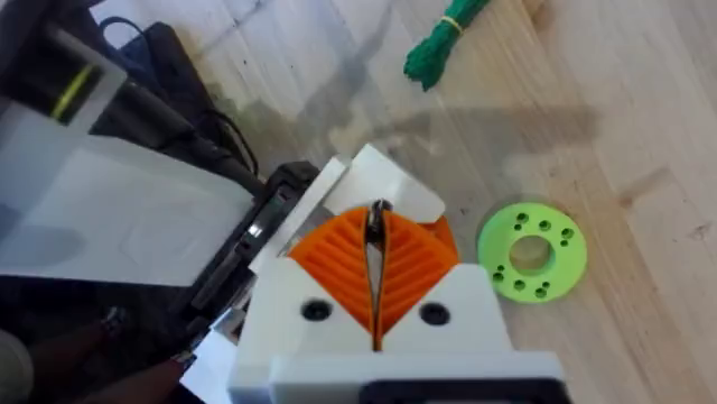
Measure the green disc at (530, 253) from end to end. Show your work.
True size ≈ 8.9 cm
Opposite edges: (477, 253), (586, 253)
Size in pixels = 586 - 477 = 109 px
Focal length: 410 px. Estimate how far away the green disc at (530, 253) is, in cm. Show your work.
Distance = focal length × true size / size in pixels = 410 × 8.9 / 109 = 33.5 cm
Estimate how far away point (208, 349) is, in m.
0.231
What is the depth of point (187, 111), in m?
0.391
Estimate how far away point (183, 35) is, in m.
0.395
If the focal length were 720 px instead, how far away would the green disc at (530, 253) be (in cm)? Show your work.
Distance = focal length × true size / size in pixels = 720 × 8.9 / 109 = 58.8 cm
